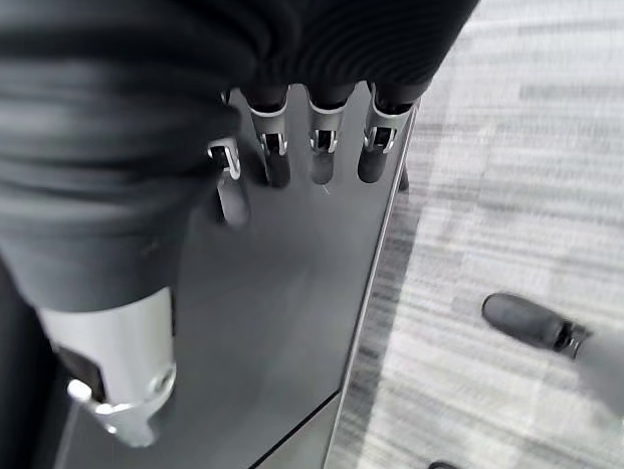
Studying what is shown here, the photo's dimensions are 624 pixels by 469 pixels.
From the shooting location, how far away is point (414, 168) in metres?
0.652

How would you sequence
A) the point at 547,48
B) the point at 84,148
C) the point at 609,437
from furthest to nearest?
the point at 547,48, the point at 609,437, the point at 84,148

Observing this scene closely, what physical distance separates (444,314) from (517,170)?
0.920 feet

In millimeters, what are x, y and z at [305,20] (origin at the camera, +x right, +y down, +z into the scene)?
(-1, -41, 64)

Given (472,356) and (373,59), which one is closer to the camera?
(373,59)

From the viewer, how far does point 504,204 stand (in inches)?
22.49

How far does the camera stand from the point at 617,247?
19.57 inches

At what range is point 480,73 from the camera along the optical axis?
2.063 ft

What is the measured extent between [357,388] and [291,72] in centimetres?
65.1

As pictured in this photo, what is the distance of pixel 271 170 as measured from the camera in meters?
0.170

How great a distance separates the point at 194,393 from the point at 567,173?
637mm

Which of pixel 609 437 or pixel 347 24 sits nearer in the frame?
pixel 347 24

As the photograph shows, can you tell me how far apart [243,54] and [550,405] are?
65.3cm

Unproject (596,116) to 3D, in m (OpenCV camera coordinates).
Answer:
(0.460, -0.190, 0.539)

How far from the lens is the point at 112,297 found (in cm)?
5.9

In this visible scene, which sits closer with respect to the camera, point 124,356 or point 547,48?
point 124,356

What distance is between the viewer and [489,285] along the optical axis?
55.9cm

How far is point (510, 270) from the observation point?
0.550m

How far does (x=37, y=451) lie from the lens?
0.102 m

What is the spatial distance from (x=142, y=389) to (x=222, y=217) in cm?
10.7

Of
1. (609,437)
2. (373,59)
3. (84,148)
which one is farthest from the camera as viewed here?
(609,437)

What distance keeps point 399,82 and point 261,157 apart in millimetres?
90

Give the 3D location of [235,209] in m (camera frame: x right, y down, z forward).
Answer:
(-0.041, -0.013, 0.167)
